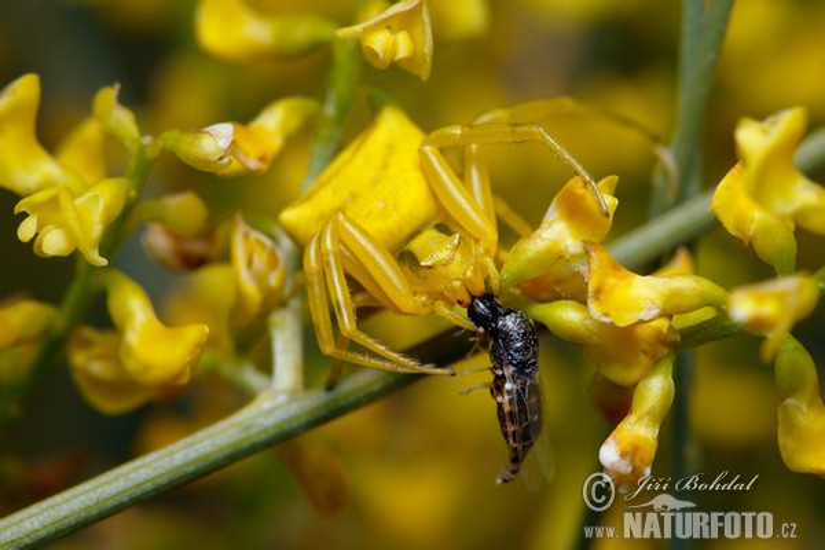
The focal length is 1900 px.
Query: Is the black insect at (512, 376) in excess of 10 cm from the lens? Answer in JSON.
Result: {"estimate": false}
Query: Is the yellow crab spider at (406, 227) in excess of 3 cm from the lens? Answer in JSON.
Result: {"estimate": true}
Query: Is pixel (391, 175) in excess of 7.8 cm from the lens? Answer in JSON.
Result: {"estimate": false}
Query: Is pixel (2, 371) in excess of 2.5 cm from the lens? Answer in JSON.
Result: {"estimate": true}
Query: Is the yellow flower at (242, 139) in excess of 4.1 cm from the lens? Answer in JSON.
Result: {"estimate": true}
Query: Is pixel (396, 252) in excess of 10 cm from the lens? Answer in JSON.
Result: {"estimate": false}
